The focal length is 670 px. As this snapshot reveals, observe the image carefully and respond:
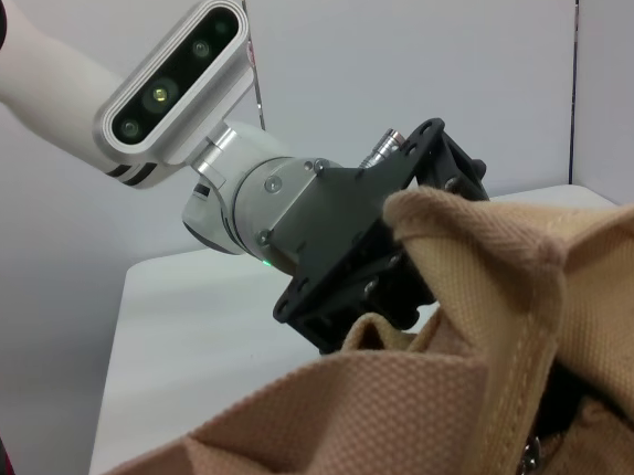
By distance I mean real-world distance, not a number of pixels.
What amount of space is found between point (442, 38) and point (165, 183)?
0.370 m

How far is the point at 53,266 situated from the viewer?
0.774 metres

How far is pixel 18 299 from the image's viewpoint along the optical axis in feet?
2.565

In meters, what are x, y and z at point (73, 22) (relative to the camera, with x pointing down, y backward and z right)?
(-0.229, -0.721, -0.258)

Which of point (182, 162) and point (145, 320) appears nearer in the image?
point (182, 162)

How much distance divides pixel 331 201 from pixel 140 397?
403mm

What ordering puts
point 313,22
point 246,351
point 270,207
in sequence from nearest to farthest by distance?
point 270,207, point 246,351, point 313,22

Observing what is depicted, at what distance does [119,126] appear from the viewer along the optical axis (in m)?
0.279

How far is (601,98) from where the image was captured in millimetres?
826

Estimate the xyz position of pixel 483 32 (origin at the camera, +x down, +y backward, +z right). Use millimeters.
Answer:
(-248, -808, 201)

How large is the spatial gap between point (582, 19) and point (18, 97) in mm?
693

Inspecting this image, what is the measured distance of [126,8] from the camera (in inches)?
28.56

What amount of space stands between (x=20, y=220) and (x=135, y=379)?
26.4cm

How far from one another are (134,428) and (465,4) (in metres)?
0.590

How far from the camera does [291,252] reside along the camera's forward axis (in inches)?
9.44

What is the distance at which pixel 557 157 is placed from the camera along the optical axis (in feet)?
2.935

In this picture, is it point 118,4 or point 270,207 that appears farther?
point 118,4

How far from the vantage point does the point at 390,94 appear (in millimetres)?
817

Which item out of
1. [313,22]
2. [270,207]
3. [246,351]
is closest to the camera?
[270,207]

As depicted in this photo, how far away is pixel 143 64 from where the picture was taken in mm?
287

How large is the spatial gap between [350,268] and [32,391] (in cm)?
75.8

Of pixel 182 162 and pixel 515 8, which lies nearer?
pixel 182 162

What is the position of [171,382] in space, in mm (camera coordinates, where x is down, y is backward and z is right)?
(126, -586, -126)
